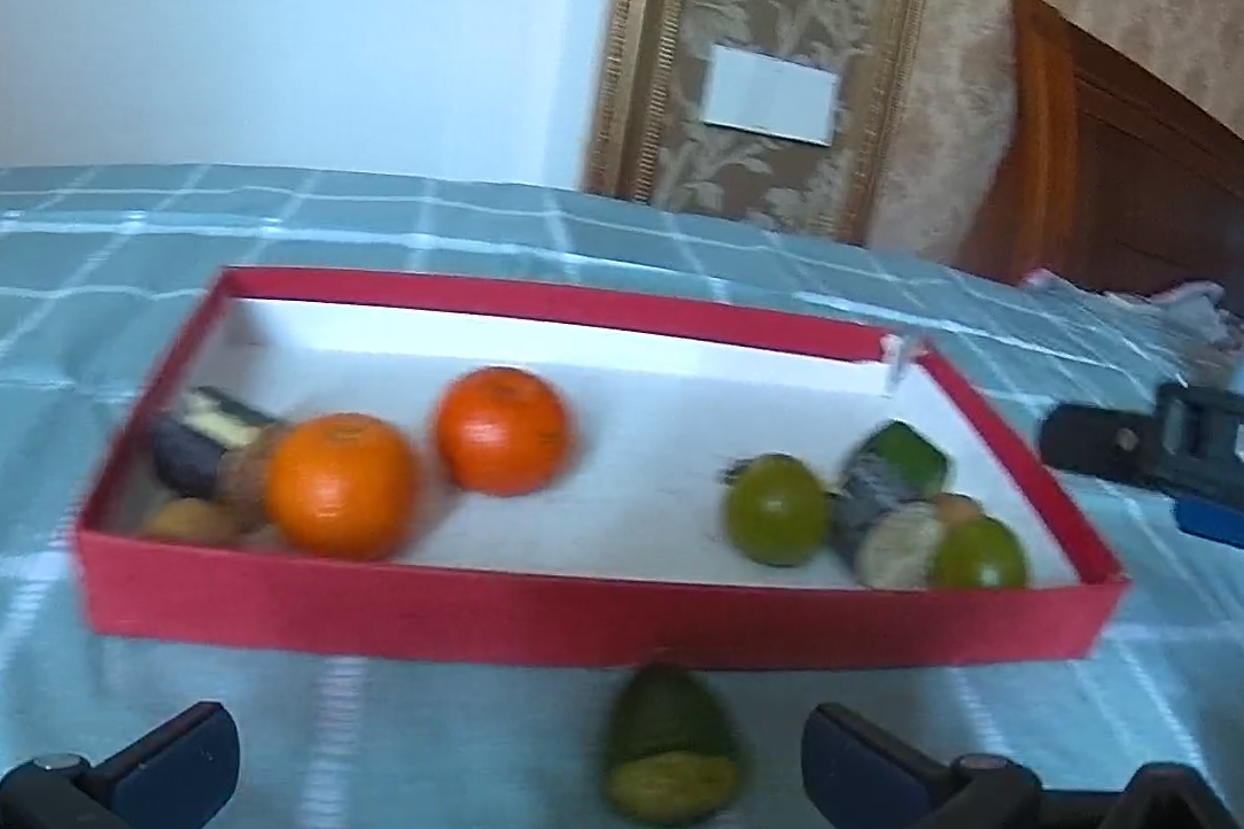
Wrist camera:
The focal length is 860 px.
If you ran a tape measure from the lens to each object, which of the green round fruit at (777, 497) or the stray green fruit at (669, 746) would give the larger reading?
the green round fruit

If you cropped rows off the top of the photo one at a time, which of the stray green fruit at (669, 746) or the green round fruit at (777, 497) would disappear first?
the green round fruit

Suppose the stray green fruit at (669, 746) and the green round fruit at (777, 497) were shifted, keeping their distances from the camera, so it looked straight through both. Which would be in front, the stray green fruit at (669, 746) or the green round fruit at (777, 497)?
the stray green fruit

